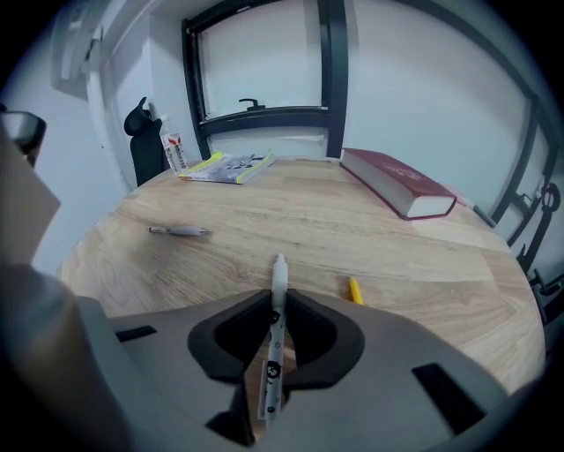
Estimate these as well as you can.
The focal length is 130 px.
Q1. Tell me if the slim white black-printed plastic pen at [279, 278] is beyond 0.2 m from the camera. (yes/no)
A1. no

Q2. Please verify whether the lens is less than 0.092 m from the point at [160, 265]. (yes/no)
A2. no

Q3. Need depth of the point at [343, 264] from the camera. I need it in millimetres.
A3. 127 mm

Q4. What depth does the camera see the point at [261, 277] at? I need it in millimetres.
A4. 123 mm

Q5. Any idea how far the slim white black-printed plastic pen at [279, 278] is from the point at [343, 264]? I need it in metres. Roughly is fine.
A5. 0.07 m

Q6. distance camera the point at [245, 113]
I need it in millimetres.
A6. 656 mm

